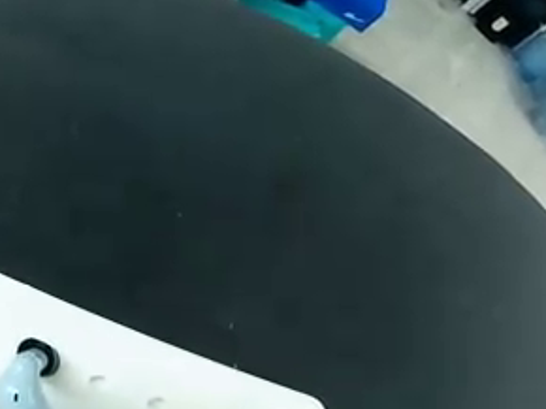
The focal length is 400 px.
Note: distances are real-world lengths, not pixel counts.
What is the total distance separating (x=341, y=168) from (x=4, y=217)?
14.4cm

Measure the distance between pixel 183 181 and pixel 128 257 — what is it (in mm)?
37

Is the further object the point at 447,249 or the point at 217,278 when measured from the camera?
the point at 447,249

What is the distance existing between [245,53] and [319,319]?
0.449 ft

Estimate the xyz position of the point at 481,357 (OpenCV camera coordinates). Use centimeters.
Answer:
(10.9, 7.3, 17.5)

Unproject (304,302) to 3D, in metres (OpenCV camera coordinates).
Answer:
(0.012, 0.038, 0.149)

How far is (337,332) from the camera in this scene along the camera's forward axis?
0.489 feet

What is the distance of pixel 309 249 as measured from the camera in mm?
160

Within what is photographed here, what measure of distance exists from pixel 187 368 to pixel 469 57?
246.8 centimetres

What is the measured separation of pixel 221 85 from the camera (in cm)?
18.1

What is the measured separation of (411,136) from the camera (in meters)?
0.22

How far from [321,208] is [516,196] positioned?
0.17 metres

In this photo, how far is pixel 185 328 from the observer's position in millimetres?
129

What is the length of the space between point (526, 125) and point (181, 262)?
249.4cm

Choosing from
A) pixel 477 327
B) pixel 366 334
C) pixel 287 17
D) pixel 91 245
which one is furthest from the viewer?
pixel 287 17

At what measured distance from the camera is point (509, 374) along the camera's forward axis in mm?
180

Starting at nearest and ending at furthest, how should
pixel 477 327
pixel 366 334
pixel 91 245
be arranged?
pixel 91 245 < pixel 366 334 < pixel 477 327

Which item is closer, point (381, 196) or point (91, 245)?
point (91, 245)

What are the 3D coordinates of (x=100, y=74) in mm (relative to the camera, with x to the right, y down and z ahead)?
(-75, -63, 161)

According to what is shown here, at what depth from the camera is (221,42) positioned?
195 mm

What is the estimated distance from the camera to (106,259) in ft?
0.42

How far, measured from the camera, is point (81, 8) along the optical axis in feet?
0.58

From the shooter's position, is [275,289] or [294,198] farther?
[294,198]
